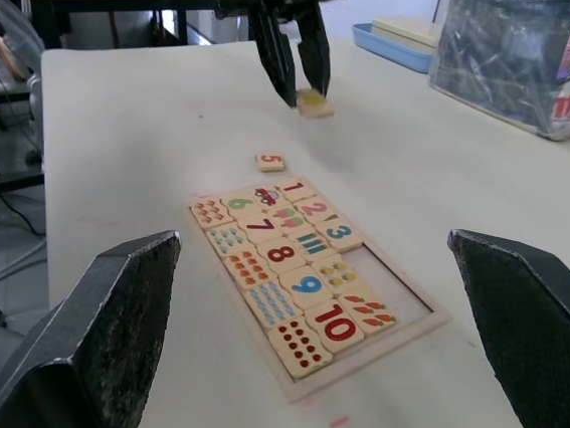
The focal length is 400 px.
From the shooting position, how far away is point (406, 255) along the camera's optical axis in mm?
315

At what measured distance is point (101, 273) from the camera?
0.07 m

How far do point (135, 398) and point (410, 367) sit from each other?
0.20m

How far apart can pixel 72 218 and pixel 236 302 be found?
168 mm

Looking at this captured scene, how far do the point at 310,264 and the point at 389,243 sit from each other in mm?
74

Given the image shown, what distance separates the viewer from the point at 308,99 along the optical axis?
0.32m

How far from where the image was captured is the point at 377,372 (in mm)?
231

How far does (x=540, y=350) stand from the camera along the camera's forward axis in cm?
6.9

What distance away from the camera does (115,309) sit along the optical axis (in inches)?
2.57

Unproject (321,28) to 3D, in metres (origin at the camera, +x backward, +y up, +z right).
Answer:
(-0.329, 0.155, 0.030)

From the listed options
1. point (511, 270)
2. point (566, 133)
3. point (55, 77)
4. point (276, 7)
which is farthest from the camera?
point (55, 77)

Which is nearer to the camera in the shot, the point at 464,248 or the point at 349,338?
the point at 464,248

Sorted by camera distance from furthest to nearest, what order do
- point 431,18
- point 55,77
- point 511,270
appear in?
point 431,18 → point 55,77 → point 511,270

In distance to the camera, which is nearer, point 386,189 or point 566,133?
point 386,189

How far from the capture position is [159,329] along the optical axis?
8.5cm

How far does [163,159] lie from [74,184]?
0.293ft

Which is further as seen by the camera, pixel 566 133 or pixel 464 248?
pixel 566 133

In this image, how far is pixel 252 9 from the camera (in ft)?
1.06

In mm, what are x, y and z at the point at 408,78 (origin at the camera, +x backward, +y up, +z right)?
(-687, 235, 215)

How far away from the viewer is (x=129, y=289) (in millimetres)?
71

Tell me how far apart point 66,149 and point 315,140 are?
10.90 inches

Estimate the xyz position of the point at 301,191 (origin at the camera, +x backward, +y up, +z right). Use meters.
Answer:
(-0.372, 0.021, 0.015)

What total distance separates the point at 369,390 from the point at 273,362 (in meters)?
0.06
